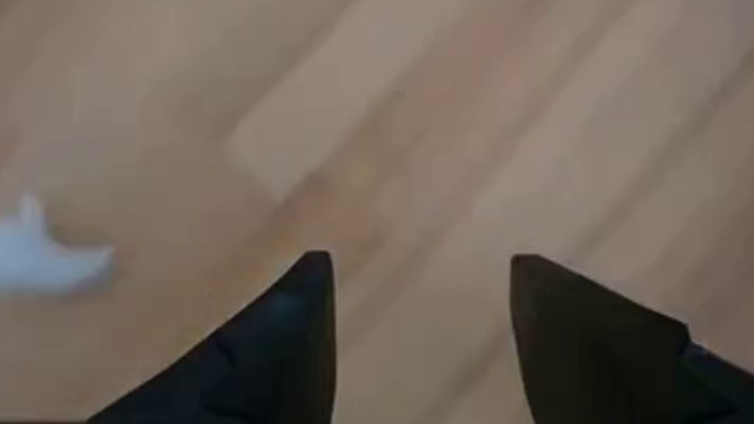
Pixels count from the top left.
Distance from the fingertips to the white ghost at pixel (24, 263): 109 millimeters.
